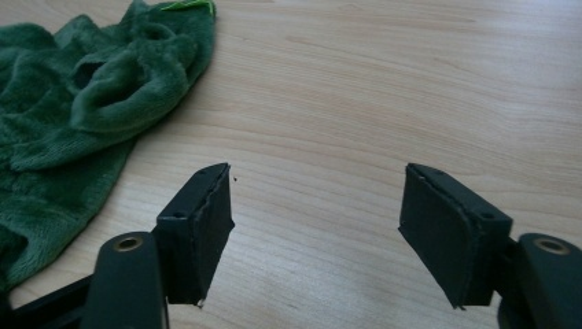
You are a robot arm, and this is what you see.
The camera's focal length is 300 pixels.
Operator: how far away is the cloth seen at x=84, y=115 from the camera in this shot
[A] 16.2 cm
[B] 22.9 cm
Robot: [A]
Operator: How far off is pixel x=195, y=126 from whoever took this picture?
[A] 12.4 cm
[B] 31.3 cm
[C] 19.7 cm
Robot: [C]
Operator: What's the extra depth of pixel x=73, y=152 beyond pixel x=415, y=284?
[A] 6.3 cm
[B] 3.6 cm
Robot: [B]
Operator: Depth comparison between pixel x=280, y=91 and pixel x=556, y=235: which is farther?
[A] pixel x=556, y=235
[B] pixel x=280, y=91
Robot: [B]
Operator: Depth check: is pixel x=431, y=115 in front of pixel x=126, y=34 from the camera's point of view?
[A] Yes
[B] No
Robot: [A]
